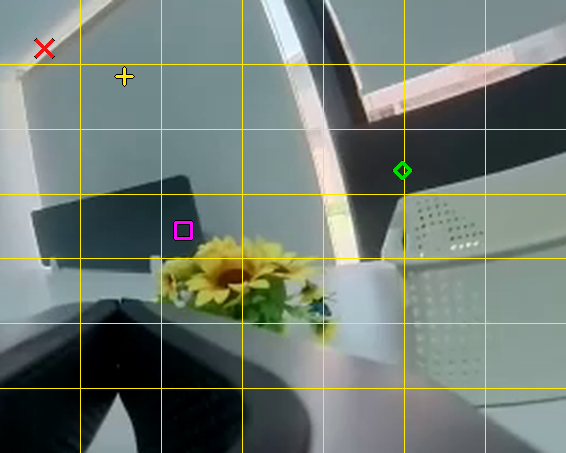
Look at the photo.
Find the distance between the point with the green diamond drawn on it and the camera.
Estimated at 593 millimetres.
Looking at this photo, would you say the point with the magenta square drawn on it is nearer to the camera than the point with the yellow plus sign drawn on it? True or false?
True.
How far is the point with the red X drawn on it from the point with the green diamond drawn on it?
Around 1411 millimetres, point to point.
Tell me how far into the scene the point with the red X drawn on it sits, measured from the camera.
About 997 millimetres.
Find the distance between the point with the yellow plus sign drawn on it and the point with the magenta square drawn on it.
roughly 589 millimetres
